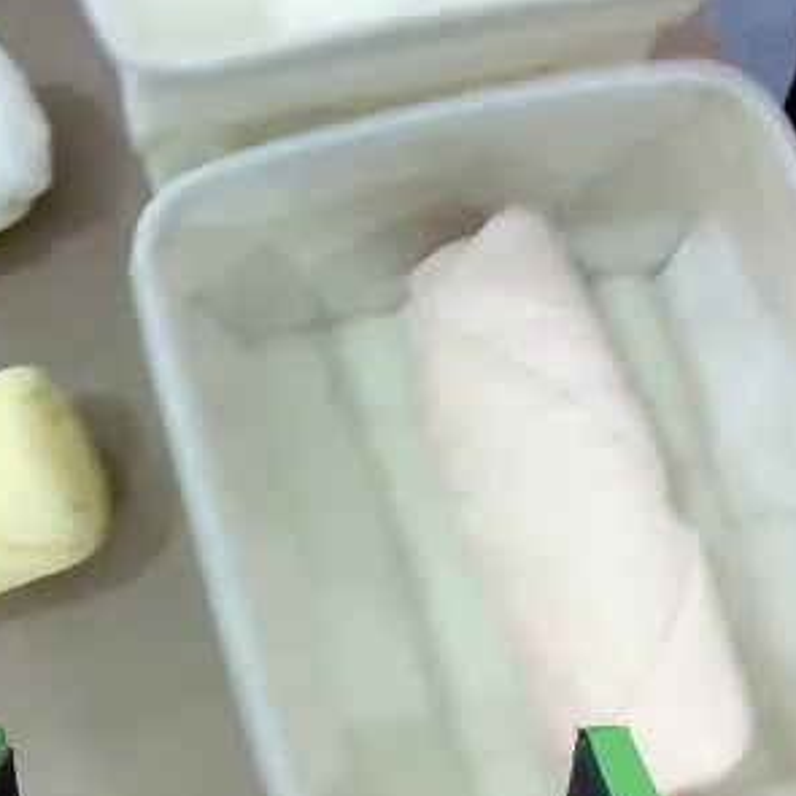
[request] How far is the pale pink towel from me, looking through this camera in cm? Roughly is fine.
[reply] Around 32 centimeters.
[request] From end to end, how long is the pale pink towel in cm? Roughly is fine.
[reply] Around 21 centimeters.
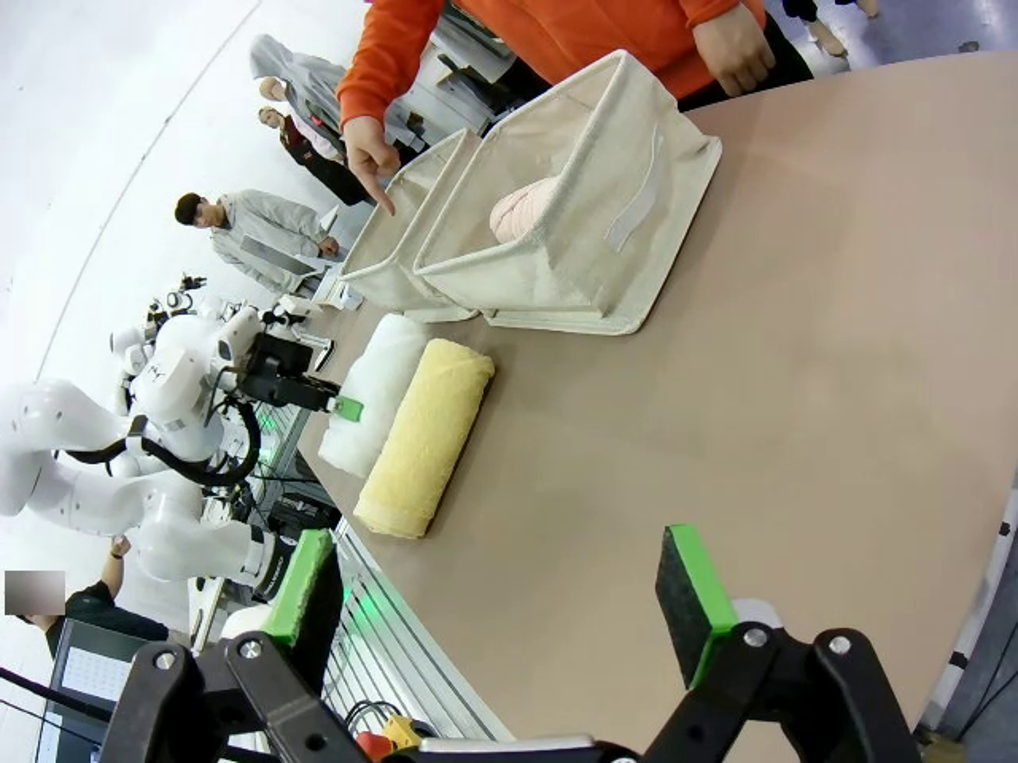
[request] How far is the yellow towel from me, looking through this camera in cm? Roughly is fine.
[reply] Around 58 centimeters.
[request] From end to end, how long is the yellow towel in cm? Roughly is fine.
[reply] Around 21 centimeters.
